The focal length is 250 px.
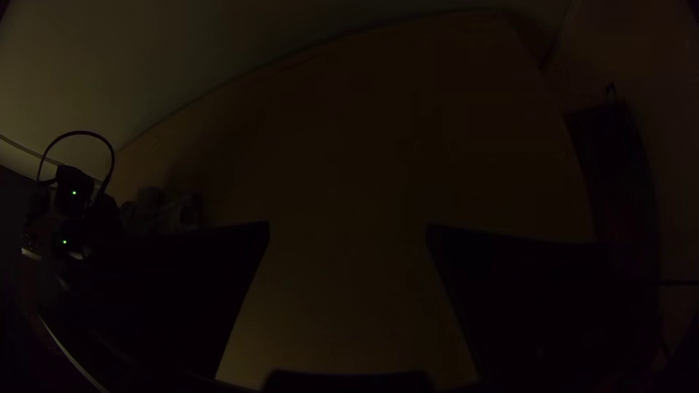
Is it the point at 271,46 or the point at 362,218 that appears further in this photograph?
the point at 271,46

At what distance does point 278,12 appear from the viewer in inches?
13.41

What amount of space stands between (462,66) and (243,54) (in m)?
0.38

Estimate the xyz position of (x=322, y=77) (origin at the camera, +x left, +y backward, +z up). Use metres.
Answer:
(0.039, -0.370, 0.137)

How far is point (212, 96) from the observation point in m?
0.45

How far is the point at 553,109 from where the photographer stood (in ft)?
0.83

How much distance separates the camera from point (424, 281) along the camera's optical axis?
25.3 centimetres

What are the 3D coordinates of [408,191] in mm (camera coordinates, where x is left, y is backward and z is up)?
(-70, -287, -30)

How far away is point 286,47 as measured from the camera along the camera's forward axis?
418 mm

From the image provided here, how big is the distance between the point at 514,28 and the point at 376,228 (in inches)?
15.18

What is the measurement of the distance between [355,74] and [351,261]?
25.9 centimetres

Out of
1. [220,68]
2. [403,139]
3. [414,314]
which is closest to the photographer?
[414,314]

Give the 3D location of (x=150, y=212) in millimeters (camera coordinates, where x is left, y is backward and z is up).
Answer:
(411, -393, -96)

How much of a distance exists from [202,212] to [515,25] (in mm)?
651

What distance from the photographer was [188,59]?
37.9cm

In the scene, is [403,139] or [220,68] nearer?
[403,139]

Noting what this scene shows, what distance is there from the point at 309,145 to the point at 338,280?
182mm

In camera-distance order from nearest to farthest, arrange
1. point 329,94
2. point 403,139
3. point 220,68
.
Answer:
point 403,139 → point 329,94 → point 220,68

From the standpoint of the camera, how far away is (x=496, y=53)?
298mm

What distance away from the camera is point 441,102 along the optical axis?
0.30m

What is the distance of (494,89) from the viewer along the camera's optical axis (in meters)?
0.29

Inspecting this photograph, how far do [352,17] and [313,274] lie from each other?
0.40 meters
